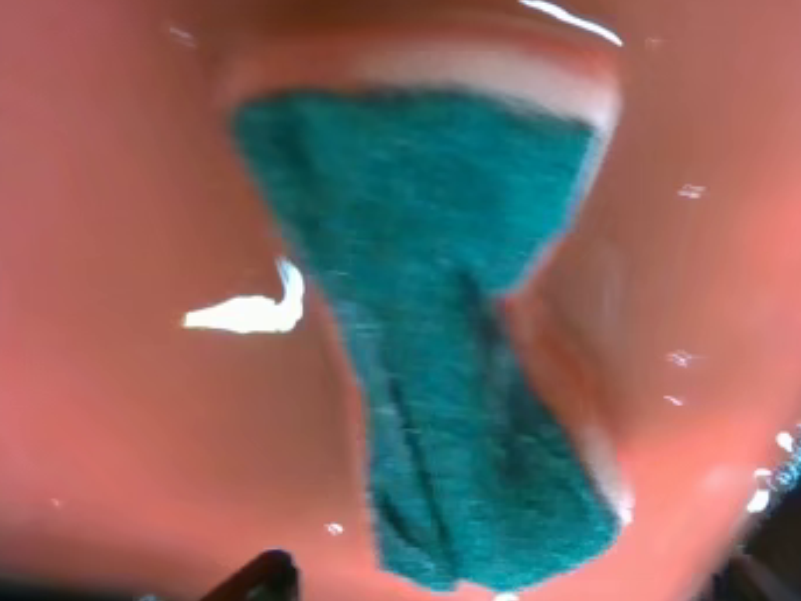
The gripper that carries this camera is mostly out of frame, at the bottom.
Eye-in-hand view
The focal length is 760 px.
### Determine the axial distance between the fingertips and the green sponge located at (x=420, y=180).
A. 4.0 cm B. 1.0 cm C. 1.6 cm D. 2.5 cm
A

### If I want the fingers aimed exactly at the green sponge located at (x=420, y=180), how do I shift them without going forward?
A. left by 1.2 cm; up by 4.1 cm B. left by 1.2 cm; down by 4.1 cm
A

